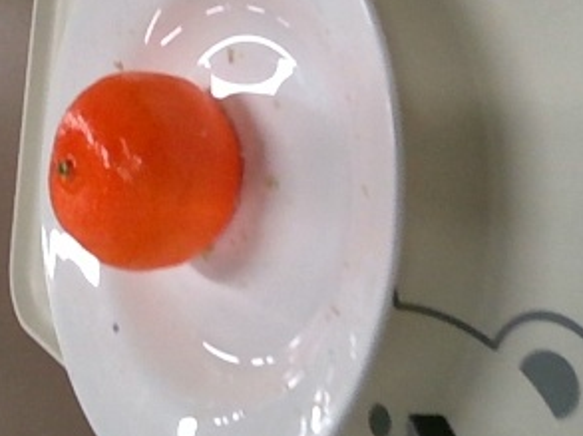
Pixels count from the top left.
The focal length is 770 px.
To pick up the orange at pixel 146,152, how wide is it across, in centimeters? Roughly is fine. Digits only.

7

Find the depth of the plate at pixel 217,367. In centimeters, please. Roughly is fine. Digits only.

30

